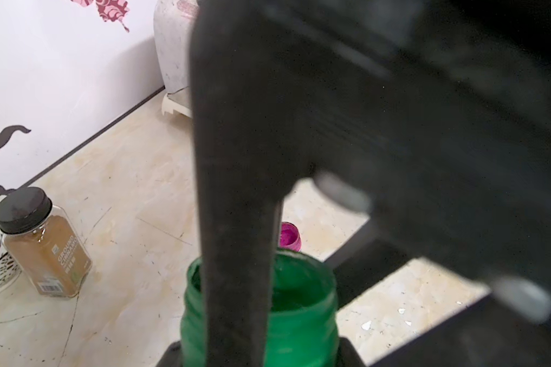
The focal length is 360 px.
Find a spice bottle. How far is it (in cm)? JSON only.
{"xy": [42, 243], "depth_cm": 32.3}
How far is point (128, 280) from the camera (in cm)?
37.9
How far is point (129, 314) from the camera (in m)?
0.350
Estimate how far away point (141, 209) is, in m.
0.457
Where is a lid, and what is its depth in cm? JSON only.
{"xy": [20, 212], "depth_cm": 31.7}
